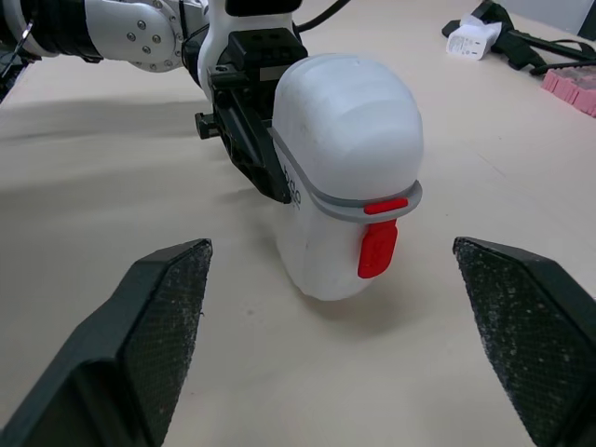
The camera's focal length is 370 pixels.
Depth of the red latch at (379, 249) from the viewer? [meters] about 0.151 meters
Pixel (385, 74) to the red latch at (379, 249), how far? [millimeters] about 68 millimeters
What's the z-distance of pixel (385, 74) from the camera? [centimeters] about 13.8 centimeters
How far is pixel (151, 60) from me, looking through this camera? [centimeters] about 27.7 centimeters
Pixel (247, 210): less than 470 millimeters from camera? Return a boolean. true
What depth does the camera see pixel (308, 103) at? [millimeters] about 136 millimeters
